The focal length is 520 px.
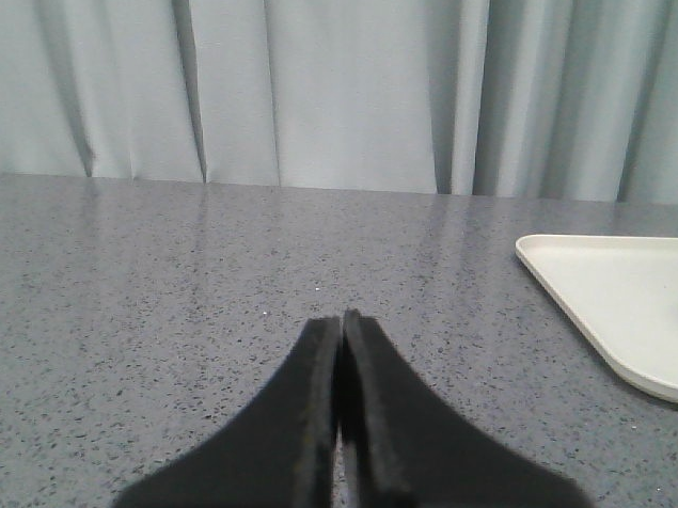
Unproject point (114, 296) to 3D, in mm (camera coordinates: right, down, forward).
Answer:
(-147, 27, 348)

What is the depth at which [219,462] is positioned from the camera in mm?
64

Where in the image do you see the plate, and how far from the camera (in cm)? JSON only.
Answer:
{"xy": [616, 296], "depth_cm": 37.2}

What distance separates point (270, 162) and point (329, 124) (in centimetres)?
8.3

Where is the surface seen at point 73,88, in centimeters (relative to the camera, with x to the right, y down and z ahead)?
(-30.3, -18.9, 59.4)

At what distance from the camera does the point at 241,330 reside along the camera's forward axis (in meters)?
0.312

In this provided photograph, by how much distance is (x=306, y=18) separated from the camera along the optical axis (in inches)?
22.29

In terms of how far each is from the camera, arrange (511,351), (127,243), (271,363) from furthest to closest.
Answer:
(127,243) → (511,351) → (271,363)

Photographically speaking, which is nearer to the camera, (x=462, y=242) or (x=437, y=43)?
(x=462, y=242)

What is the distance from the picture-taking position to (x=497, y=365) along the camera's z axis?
11.35 inches

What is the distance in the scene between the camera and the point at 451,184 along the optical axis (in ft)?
2.080

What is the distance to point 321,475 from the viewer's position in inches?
2.75

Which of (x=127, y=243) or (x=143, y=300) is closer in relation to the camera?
(x=143, y=300)

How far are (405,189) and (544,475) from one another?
0.574 meters

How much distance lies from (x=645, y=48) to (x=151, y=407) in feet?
1.972

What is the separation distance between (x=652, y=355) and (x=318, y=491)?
0.973ft

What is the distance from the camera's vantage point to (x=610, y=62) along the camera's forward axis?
0.571 meters

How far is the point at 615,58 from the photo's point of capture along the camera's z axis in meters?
0.566
